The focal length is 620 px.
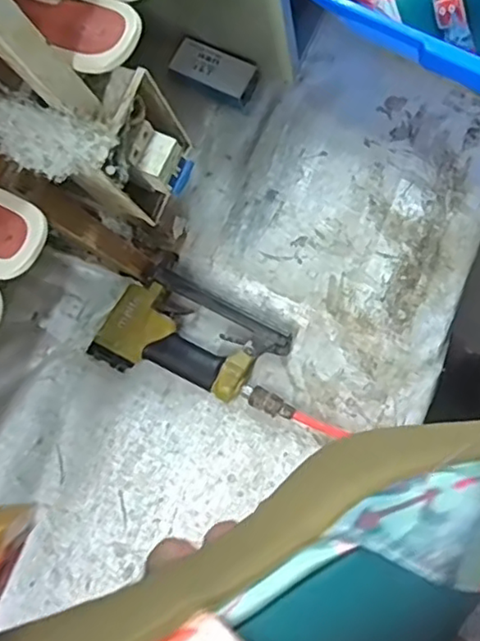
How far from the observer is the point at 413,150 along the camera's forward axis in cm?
72.4

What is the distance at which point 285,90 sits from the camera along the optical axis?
29.81 inches

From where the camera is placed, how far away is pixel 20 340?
2.520 ft

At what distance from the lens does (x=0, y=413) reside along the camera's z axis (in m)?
0.755

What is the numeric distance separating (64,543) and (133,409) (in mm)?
157

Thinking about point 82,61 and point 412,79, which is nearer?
point 82,61

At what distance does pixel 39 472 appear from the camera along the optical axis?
742 mm

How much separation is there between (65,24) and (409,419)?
51.9 cm

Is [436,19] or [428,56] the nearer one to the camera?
[428,56]

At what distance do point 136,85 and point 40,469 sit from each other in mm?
462

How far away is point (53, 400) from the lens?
750 mm

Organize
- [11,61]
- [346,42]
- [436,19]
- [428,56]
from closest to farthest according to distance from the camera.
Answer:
[11,61]
[428,56]
[436,19]
[346,42]

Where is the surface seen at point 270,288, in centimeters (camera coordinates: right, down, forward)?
(3.8, -3.9, 73.0)

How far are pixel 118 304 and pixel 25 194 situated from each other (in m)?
0.246

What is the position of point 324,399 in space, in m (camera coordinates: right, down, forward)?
(0.098, 0.088, 0.706)

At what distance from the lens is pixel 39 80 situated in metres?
0.403

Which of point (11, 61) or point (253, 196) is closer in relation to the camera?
point (11, 61)

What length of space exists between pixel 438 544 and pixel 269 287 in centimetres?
59.0

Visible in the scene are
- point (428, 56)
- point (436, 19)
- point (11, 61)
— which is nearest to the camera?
point (11, 61)

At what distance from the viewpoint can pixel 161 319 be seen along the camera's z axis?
28.27 inches

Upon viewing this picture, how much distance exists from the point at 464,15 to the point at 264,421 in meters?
0.510

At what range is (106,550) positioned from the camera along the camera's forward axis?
0.722m

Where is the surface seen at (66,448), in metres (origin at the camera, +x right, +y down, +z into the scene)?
(-0.191, 0.140, 0.742)
